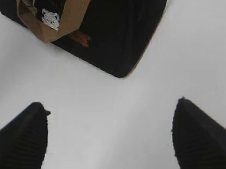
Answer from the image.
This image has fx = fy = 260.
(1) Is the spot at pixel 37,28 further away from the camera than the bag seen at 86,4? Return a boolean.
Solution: true
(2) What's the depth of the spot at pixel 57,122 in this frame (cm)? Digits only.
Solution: 40.2
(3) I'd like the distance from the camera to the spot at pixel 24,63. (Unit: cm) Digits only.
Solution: 43.9
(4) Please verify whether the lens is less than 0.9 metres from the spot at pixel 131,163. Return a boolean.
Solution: true
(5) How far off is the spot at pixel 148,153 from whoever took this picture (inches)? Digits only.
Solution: 15.0
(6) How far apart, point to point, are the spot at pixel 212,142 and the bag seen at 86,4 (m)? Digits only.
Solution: 0.251
